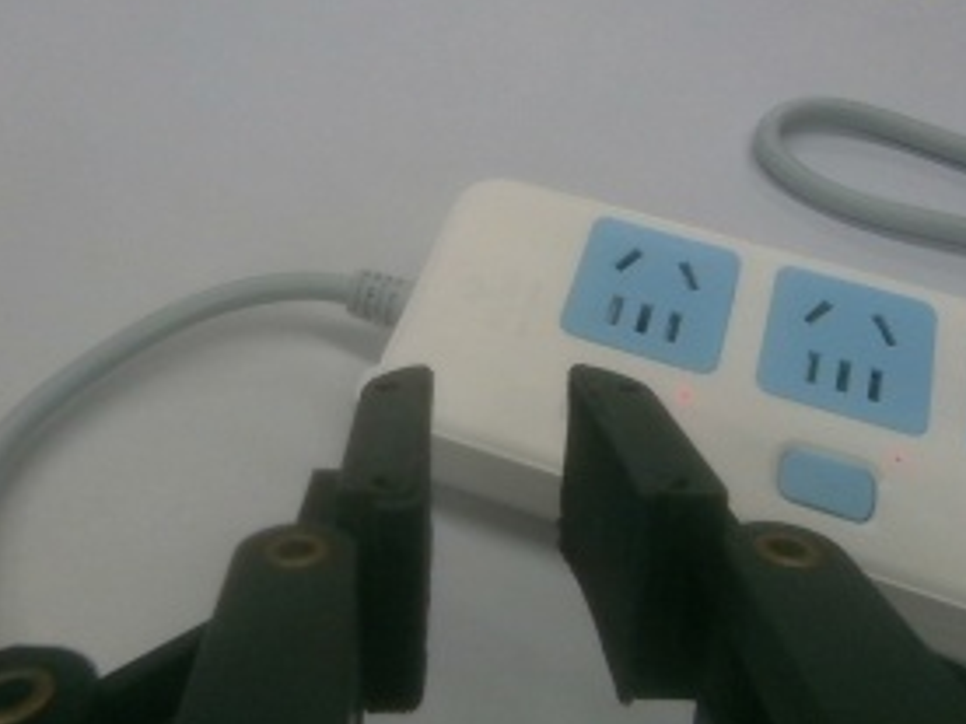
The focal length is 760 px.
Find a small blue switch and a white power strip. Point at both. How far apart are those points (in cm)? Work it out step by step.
Small blue switch: at (827, 484), depth ≈ 14.6 cm
White power strip: at (922, 421), depth ≈ 15.1 cm
Offset in the image plane ≈ 2.5 cm
Depth offset = 15.1 − 14.6 = 0.5 cm
Total distance = √(offset in the image plane² + depth offset²) = √(2.5² + 0.5²) = 2.5 cm
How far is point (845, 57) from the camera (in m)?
0.24
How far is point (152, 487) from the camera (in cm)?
18.0
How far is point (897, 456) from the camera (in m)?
0.15
